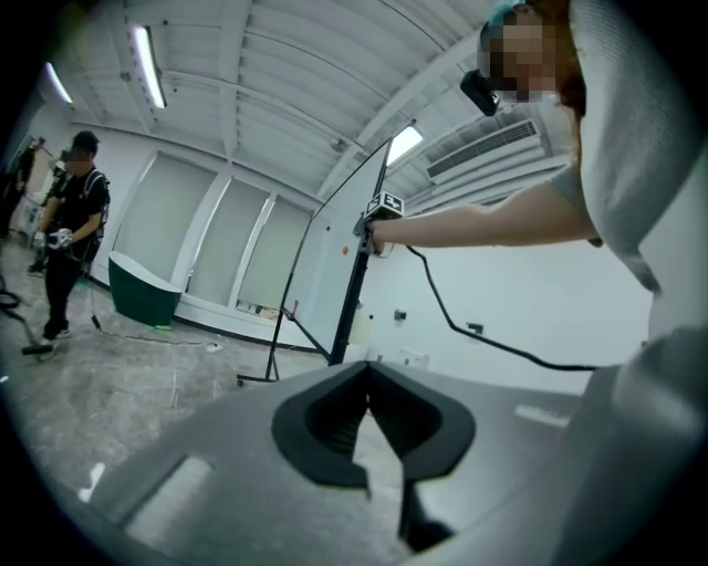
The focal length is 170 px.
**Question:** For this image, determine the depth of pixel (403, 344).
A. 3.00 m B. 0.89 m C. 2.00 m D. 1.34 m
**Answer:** C.

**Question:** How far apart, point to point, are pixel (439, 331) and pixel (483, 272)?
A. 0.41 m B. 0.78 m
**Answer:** B.

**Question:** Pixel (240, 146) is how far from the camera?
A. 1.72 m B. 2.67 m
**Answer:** A.

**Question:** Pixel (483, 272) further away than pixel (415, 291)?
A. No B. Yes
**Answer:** A.

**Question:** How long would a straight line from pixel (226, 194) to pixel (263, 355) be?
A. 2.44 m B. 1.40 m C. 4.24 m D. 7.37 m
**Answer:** A.

